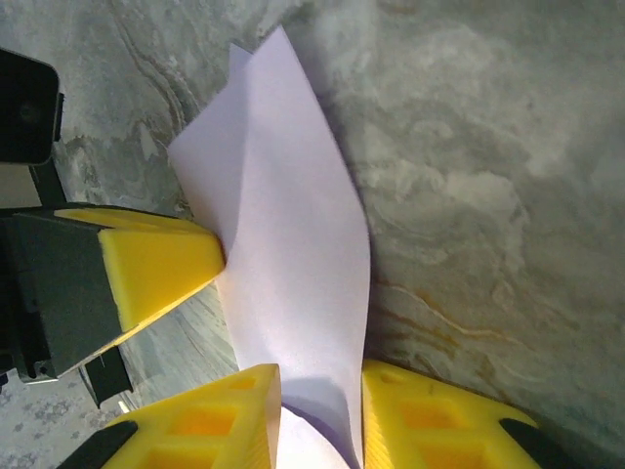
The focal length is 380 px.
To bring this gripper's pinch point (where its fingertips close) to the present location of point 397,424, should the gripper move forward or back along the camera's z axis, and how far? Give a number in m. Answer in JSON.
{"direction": "back", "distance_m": 0.031}

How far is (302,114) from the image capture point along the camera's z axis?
0.089 meters

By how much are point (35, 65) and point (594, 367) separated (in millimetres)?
204

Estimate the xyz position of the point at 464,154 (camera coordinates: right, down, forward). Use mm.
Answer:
(25, -13, 63)

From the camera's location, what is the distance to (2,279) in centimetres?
13.7

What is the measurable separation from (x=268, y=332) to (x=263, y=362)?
0.016m

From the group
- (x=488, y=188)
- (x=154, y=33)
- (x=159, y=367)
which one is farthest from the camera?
(x=159, y=367)

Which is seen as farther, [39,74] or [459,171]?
[39,74]

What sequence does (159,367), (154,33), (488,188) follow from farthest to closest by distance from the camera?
1. (159,367)
2. (154,33)
3. (488,188)

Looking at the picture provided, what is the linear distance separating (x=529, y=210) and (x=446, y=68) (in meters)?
0.026

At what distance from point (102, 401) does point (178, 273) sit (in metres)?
0.451

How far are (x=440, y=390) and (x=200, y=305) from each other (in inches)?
5.61

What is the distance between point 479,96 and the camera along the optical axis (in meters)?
0.059

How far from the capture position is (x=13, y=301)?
5.47 inches

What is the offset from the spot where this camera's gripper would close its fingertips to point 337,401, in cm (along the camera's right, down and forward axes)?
(0.6, 1.2, 1.6)

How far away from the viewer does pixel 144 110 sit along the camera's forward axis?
0.175 m

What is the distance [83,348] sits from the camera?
0.424ft

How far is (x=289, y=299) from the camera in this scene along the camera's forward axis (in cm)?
11.5

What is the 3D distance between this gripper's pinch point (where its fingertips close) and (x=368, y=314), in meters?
0.020

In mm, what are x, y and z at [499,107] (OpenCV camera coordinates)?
(28, -19, 57)

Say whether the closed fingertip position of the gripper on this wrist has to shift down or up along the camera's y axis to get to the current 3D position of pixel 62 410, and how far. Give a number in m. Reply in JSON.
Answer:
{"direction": "down", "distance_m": 0.266}

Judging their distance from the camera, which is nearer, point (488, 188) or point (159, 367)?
point (488, 188)

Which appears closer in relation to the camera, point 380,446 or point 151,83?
point 380,446

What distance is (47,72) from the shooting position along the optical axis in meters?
0.159

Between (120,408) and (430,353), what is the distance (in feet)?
2.572

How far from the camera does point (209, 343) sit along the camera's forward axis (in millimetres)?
197

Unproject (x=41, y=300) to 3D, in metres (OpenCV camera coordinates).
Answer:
(-0.095, 0.023, 0.132)
